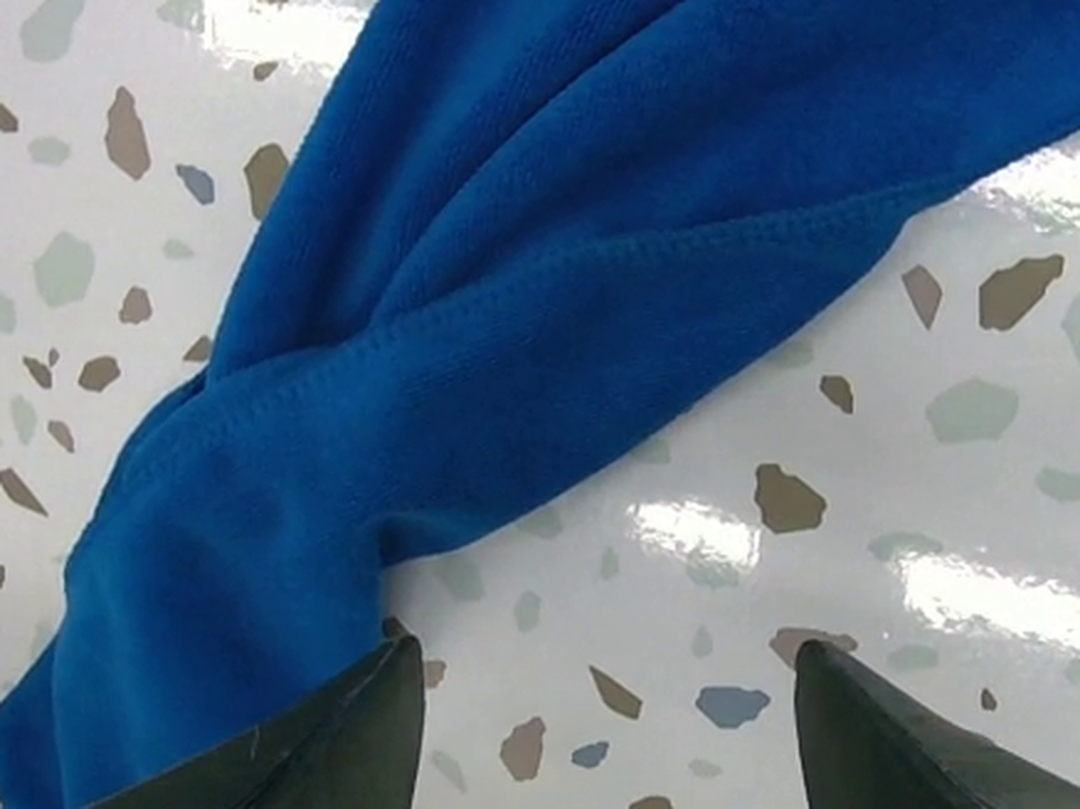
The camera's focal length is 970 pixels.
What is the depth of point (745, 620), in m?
0.246
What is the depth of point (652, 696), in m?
0.257
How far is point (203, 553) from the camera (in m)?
0.224
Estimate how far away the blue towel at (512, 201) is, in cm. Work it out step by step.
Actual size ≈ 10.9 cm
Edge pixels: (375, 11), (670, 419)
Size in the image = √((670 - 375)² + (419 - 11)²) = 503 px
Depth = focal length · actual size / size in the image = 970 · 10.9 / 503 = 21.0 cm
